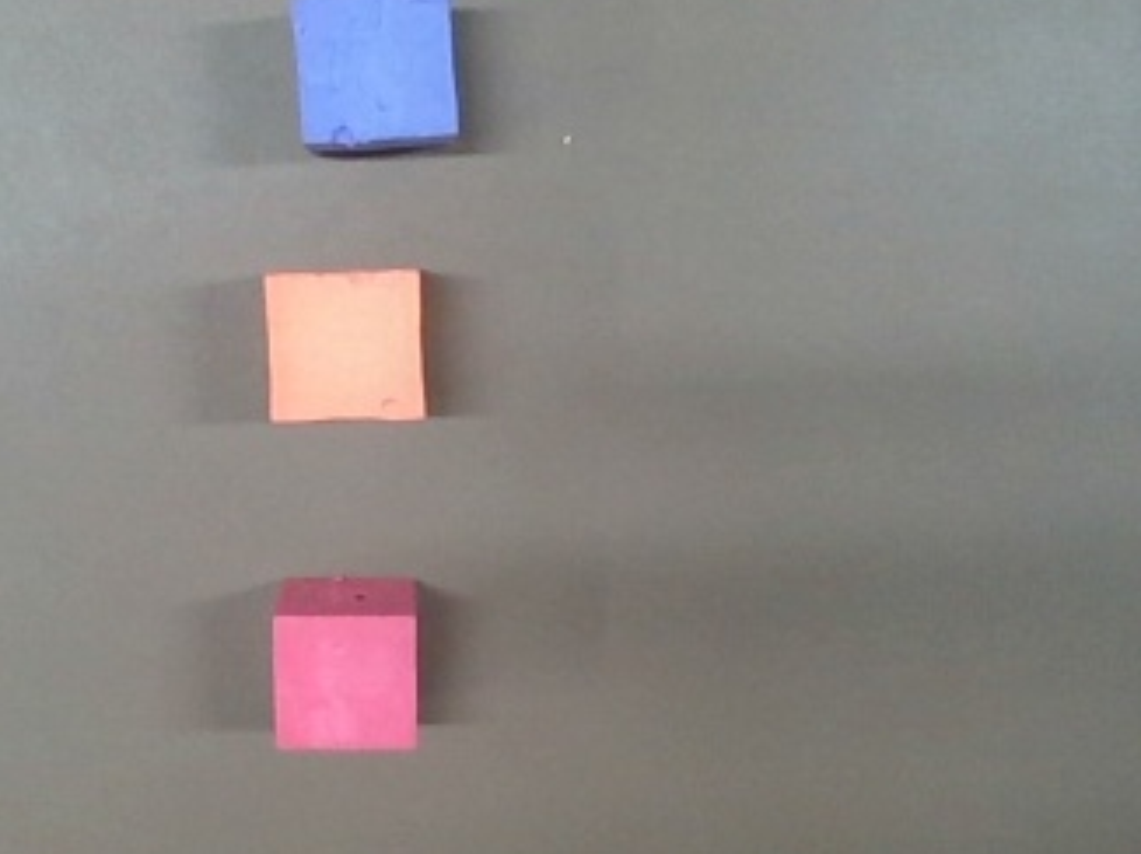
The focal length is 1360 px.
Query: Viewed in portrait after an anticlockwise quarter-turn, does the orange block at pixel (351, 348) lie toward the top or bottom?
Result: bottom
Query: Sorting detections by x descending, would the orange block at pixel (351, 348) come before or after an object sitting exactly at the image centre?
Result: after
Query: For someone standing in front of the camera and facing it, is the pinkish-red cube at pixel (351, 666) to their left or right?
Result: right
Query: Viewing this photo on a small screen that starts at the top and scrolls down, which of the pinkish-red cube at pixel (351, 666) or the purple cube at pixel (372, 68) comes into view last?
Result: the pinkish-red cube
